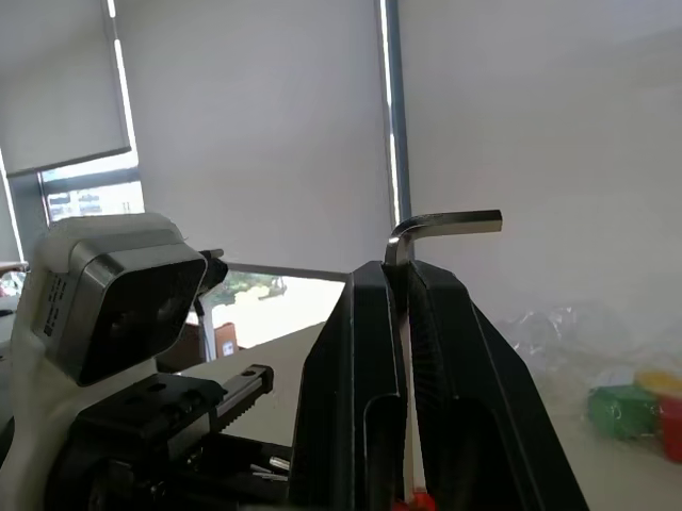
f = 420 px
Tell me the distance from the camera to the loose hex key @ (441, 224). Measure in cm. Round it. Around 10 centimetres.
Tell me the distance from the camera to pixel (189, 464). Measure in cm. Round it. Around 14 centimetres.
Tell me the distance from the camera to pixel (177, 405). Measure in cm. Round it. Around 14 centimetres.
